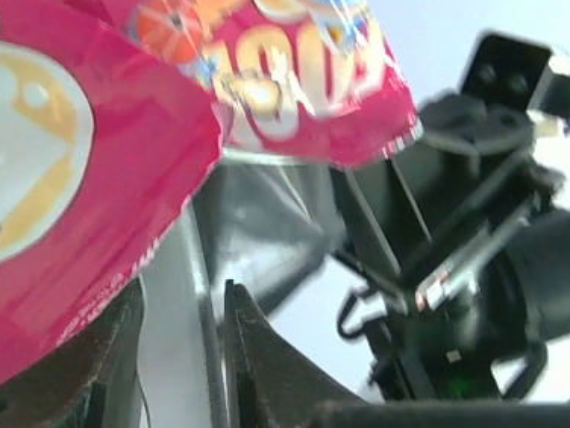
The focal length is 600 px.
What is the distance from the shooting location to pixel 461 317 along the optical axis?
0.333 m

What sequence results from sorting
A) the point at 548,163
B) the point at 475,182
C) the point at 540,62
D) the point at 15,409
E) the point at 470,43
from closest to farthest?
the point at 15,409 < the point at 475,182 < the point at 540,62 < the point at 470,43 < the point at 548,163

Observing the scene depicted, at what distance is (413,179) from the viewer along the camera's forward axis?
25.7cm

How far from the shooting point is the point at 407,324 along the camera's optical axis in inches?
13.33

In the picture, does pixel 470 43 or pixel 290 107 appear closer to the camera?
pixel 290 107

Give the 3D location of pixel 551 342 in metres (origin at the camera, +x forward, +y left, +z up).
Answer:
(0.358, -0.151, -0.073)

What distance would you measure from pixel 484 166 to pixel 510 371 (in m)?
0.150

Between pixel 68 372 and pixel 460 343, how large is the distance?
0.972 ft

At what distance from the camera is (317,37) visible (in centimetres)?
18.5

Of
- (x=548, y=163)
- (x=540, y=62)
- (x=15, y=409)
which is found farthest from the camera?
(x=548, y=163)

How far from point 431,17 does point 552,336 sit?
0.391 metres

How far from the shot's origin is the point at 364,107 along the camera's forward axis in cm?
20.2

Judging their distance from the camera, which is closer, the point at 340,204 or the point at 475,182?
the point at 340,204

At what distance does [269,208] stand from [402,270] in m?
0.064

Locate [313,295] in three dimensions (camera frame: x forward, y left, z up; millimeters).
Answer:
(743, -33, -100)

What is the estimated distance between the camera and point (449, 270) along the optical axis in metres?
0.262

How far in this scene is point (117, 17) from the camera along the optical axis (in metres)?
0.154

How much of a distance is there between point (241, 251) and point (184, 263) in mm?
85

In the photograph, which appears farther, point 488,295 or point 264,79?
point 488,295

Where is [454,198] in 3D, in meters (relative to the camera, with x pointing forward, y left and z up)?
(0.272, -0.074, 0.007)

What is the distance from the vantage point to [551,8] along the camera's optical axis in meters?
0.655

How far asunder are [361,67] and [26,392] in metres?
0.152

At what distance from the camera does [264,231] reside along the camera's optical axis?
237 millimetres
